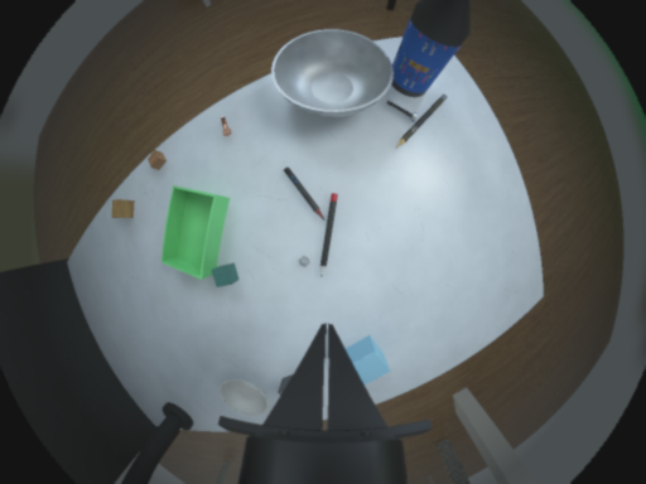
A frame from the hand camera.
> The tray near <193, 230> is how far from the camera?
I'd say 28.3 centimeters.
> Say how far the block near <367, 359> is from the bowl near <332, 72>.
Looks like 41.2 centimeters.
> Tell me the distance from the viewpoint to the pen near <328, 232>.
It's about 27.1 centimeters away.
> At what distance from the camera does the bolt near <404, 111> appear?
About 25.1 centimeters from the camera.
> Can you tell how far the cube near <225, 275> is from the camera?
26.3 centimeters from the camera.
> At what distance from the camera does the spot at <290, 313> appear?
It's 29.1 centimeters away.
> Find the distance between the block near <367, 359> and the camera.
Estimated at 24.6 centimeters.
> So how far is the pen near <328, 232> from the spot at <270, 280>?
~10.4 centimeters
